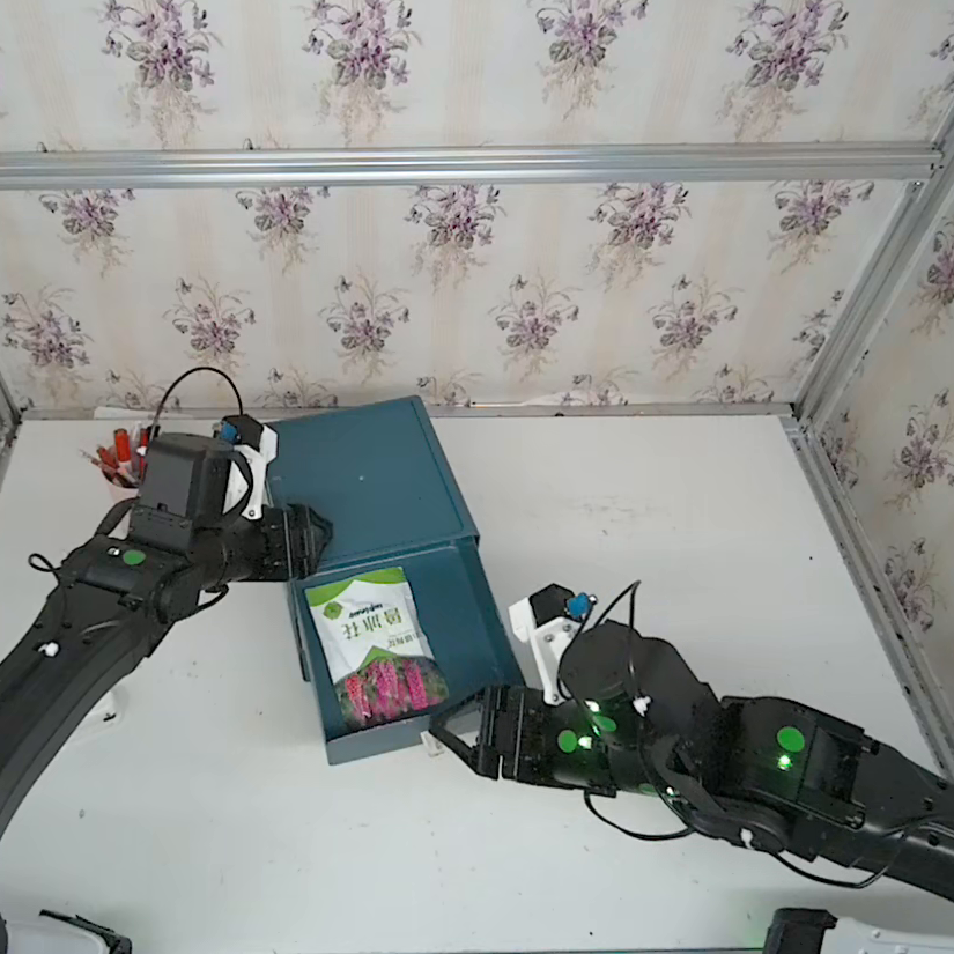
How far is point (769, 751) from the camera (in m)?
0.492
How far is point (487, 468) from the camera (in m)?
1.213
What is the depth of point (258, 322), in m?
1.154
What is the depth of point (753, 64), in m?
0.912
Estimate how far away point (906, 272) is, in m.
1.059
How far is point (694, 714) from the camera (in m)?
0.512
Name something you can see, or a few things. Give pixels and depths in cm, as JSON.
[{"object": "teal drawer cabinet", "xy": [384, 480], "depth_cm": 86.1}]
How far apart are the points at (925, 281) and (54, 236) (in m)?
1.071
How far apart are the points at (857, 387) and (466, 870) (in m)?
0.851
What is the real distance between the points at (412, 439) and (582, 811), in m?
0.422
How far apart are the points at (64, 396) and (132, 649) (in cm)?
77.8
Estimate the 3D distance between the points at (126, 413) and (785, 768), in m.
1.004
